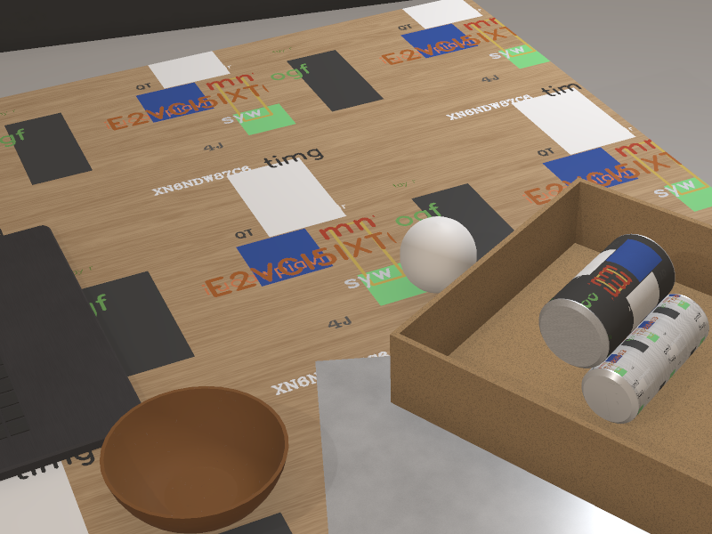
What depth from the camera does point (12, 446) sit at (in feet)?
3.490

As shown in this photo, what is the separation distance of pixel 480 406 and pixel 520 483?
0.069m

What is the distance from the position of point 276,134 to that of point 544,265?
391mm

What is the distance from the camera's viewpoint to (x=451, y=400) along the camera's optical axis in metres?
1.057

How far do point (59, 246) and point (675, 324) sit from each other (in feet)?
1.991

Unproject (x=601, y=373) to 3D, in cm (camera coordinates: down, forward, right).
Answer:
(8.7, 105.5, 19.9)

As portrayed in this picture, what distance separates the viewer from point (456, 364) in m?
1.033

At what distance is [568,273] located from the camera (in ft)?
4.095

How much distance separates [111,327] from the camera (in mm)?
1207

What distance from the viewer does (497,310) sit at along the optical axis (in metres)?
1.201

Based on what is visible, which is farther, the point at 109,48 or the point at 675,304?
the point at 109,48

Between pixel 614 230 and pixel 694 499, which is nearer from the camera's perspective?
pixel 694 499

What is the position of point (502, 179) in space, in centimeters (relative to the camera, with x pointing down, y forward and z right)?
(-9.4, 139.5, 15.8)

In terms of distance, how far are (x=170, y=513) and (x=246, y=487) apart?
63 millimetres

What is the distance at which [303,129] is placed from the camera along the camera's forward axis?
149.4 cm

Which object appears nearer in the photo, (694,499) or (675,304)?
(694,499)

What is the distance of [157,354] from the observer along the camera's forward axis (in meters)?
1.173
